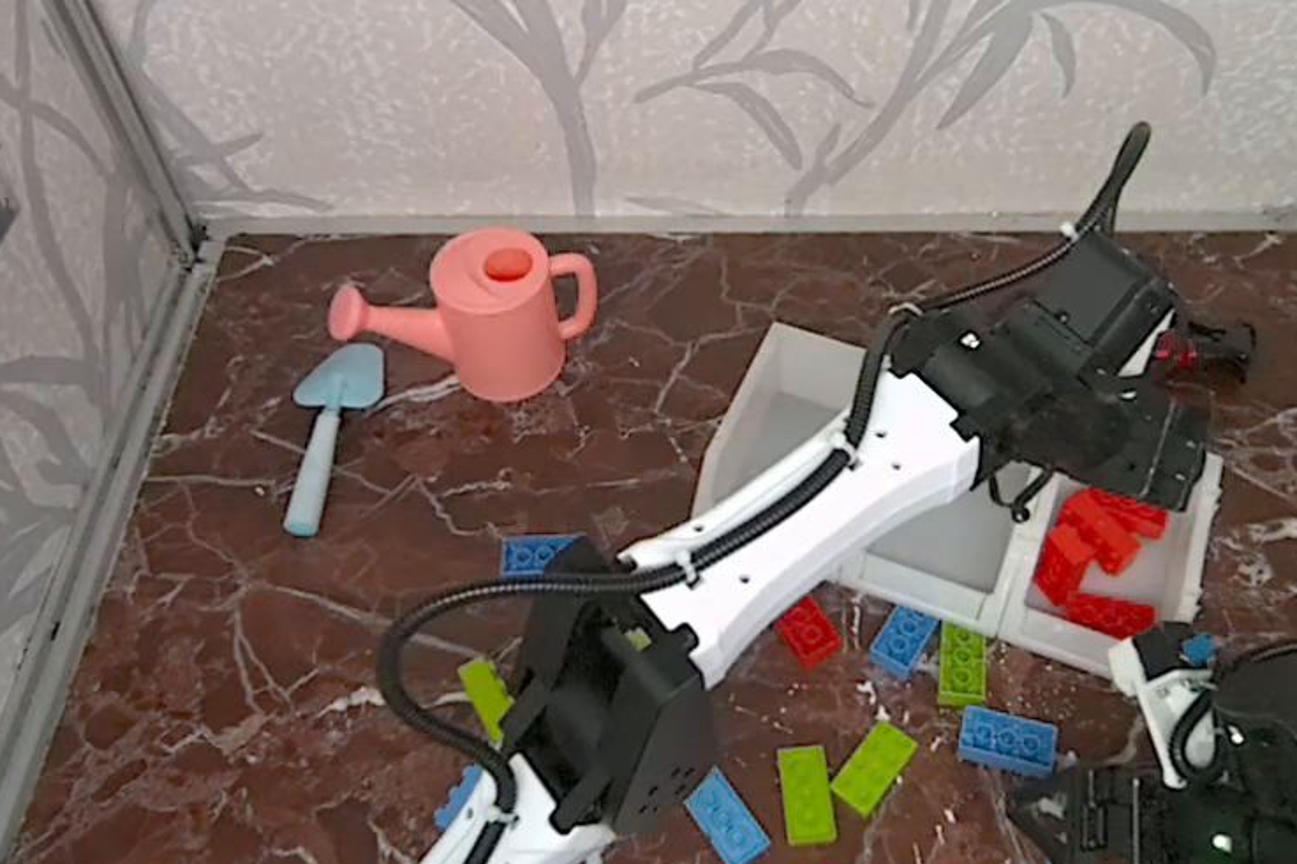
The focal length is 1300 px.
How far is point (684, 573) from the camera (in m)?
0.58
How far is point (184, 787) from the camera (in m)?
0.89
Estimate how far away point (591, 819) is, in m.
0.60
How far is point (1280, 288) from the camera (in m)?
1.19
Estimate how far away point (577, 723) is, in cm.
61.1
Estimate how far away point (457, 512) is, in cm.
103.0
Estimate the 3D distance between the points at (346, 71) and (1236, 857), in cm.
91.7
